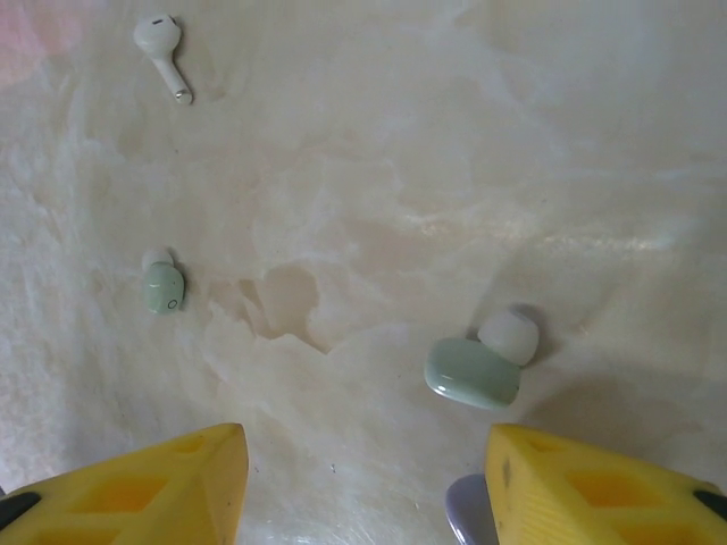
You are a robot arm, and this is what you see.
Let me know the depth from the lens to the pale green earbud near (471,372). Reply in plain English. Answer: Close to 94 millimetres.
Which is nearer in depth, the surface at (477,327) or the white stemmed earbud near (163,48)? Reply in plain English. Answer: The surface at (477,327) is the nearer one.
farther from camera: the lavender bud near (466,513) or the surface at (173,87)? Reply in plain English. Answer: That would be the surface at (173,87).
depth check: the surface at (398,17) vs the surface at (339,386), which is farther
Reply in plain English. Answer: The farther one is the surface at (339,386).
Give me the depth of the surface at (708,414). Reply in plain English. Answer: 80 millimetres.
